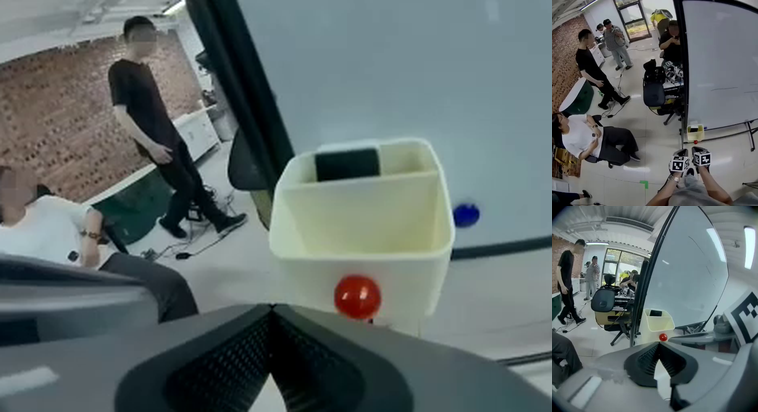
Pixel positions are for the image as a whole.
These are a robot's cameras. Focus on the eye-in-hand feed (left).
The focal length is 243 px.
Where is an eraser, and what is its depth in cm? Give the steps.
Pixel: (346, 163)
Opposite edges: (317, 166), (377, 160)
Span in pixels = sqrt((377 - 317)^2 + (166 - 160)^2) = 60 px
Real span ≈ 5.0 cm
Depth = focal length * real span / span in pixels = 243 * 5.0 / 60 = 20.2 cm
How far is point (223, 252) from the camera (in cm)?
169.5
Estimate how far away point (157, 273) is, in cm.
87.6
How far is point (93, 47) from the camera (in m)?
2.559
